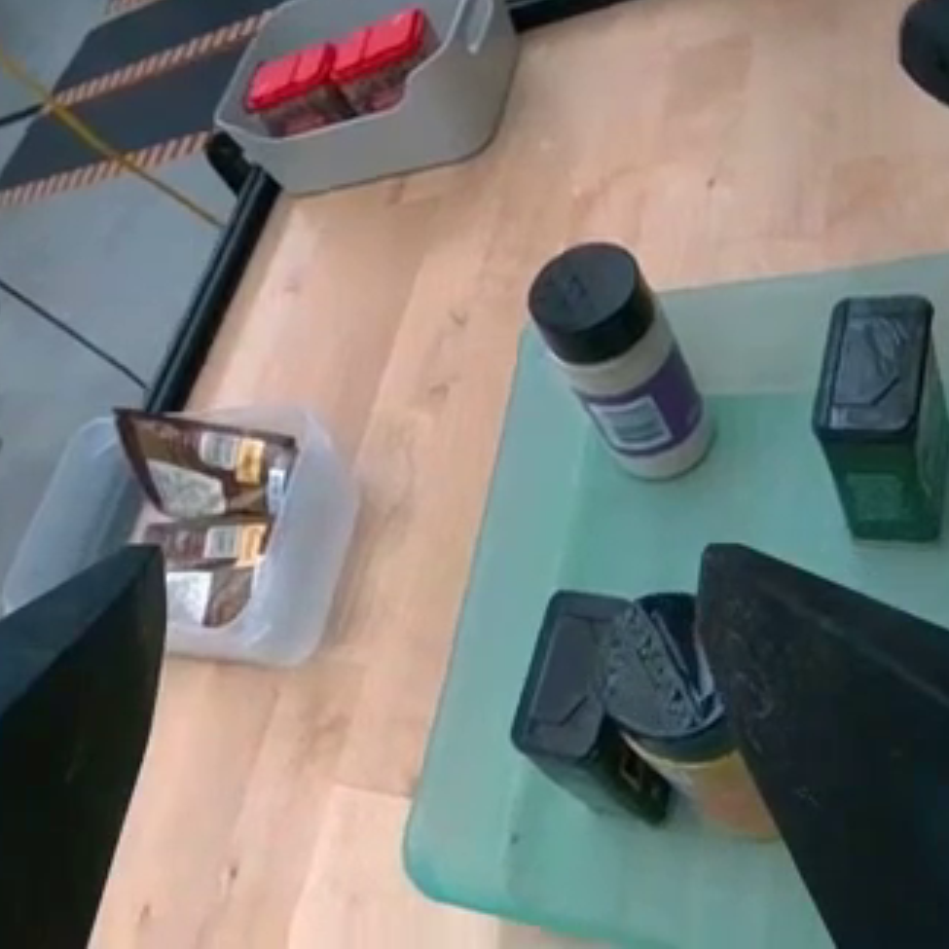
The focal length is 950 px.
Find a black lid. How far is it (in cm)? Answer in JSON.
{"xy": [594, 305], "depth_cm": 35.4}
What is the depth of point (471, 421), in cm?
50.6
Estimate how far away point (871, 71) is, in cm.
49.3
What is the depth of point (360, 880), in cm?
39.9
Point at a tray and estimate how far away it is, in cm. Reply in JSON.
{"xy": [579, 874], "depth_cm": 35.5}
